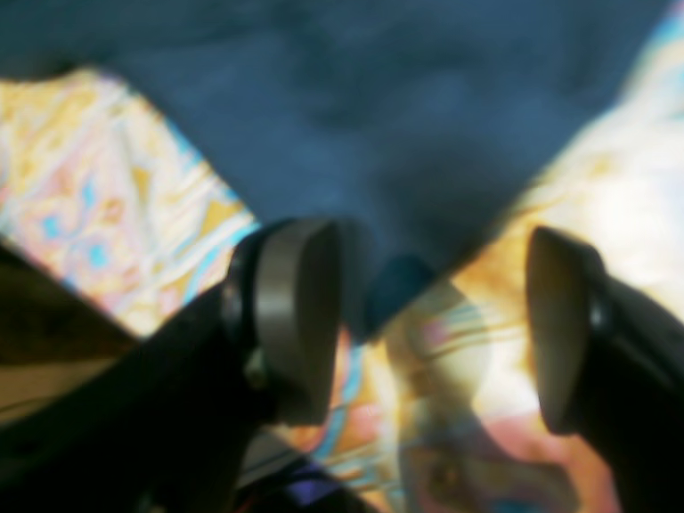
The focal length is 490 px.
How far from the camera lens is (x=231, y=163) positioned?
0.185 m

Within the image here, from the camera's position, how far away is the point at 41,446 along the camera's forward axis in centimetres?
5.9

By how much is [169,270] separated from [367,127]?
0.347ft

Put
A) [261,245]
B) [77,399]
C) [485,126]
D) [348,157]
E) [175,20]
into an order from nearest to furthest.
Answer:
[77,399], [261,245], [485,126], [348,157], [175,20]

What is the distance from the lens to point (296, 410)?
0.299 ft

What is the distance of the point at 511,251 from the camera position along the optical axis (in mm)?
124

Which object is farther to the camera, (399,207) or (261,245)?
(399,207)

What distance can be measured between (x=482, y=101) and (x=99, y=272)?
190mm

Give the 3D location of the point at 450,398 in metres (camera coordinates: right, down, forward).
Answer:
(0.031, 0.040, 0.133)

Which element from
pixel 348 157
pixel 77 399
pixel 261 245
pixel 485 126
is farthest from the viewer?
pixel 348 157

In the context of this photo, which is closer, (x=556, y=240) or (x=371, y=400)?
(x=556, y=240)

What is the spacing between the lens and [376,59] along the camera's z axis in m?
0.151

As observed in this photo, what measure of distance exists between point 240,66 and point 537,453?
160 millimetres

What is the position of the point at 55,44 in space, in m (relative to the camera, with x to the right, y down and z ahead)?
(-0.131, -0.098, 0.258)

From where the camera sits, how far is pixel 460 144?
0.132m

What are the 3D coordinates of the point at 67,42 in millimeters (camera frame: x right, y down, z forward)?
(-123, -97, 251)

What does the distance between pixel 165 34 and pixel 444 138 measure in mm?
133

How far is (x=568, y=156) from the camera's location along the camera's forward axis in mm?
115

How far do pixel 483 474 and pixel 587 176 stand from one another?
0.083 m

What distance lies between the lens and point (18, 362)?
0.914m

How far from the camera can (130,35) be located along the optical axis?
0.729 ft

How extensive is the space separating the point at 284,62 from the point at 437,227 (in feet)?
0.268

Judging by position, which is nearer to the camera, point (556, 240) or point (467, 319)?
point (556, 240)
